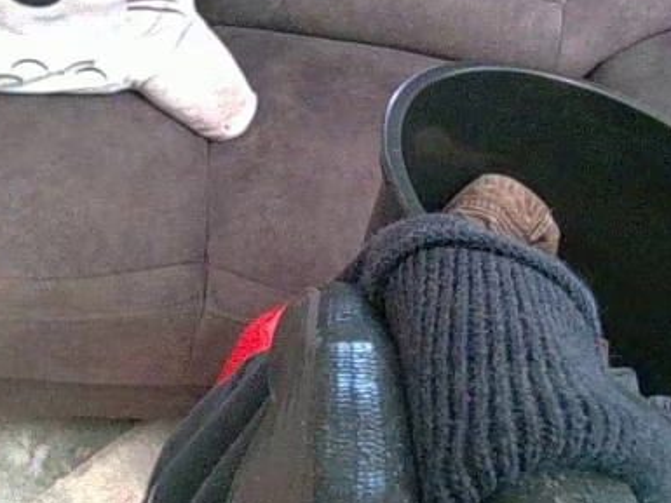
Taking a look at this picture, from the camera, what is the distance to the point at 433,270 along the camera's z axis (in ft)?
0.24

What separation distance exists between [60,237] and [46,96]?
0.509ft

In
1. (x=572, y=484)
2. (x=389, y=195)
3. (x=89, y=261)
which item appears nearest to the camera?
(x=572, y=484)

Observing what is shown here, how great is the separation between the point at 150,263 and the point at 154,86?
200 mm

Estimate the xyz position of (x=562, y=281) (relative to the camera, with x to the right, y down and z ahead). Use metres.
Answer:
(0.025, 0.003, 0.076)

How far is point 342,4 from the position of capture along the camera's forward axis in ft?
3.16

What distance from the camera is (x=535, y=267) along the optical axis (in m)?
0.08

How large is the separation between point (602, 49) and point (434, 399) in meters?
1.18

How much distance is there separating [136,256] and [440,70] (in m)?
0.36

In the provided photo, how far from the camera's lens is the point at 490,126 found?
0.53 metres

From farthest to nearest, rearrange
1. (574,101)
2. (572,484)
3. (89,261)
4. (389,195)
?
(89,261), (574,101), (389,195), (572,484)

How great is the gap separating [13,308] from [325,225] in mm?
306

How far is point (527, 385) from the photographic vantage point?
2.30 inches

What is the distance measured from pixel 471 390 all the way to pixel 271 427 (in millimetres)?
19

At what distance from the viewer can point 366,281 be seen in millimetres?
78

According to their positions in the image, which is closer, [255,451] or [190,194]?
[255,451]

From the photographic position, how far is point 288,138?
2.597ft

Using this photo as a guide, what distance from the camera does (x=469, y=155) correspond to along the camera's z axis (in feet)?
1.75

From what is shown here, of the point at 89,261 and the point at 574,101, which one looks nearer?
the point at 574,101

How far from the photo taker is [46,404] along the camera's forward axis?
2.592ft

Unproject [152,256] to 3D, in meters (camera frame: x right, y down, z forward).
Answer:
(-0.174, 0.005, 0.673)

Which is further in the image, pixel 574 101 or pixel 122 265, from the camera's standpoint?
pixel 122 265

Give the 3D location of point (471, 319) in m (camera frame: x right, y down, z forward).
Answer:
(0.013, 0.006, 0.065)
